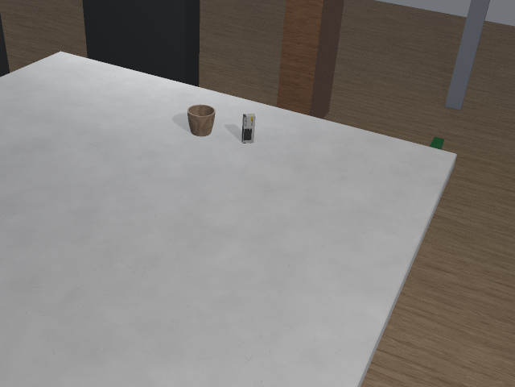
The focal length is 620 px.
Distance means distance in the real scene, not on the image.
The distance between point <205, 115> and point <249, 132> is 9.4 cm.
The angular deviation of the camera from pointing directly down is 57 degrees.
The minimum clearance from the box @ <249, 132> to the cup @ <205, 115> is 5.3 cm.
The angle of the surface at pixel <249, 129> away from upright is 0 degrees.
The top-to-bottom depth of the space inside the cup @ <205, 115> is 3.6 cm.
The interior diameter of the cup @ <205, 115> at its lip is 4.4 cm.
